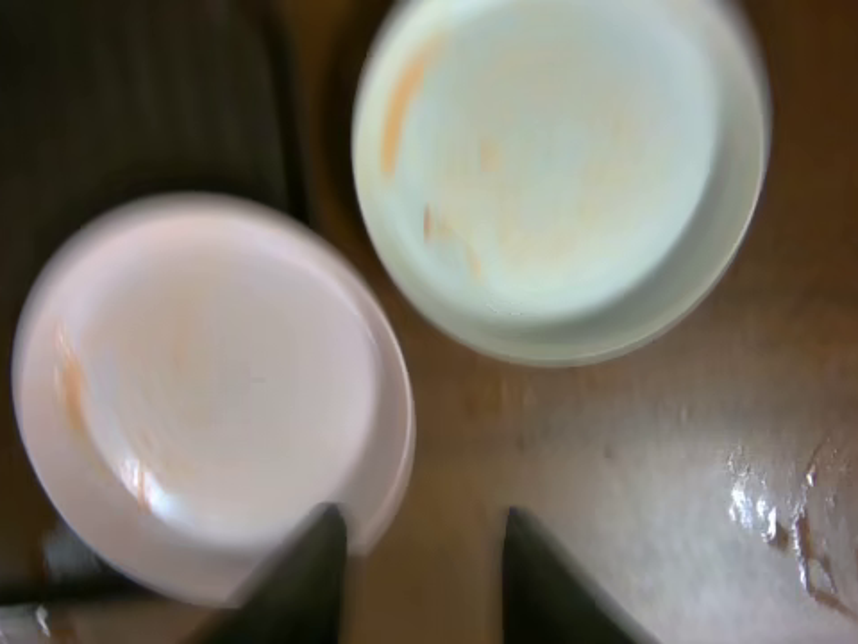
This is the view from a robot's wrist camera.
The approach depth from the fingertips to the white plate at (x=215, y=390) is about eighteen centimetres.
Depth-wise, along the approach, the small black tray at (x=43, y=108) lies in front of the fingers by twenty-two centimetres.
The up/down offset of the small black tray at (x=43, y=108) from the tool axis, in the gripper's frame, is five centimetres up.
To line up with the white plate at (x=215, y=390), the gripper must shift left.
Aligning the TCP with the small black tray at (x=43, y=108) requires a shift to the left.
